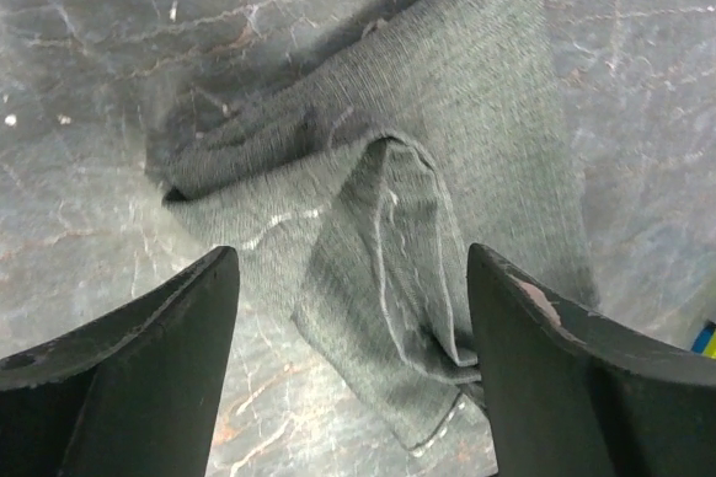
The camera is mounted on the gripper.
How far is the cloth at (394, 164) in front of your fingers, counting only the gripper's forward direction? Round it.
0.06 m

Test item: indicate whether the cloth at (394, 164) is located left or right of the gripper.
Right

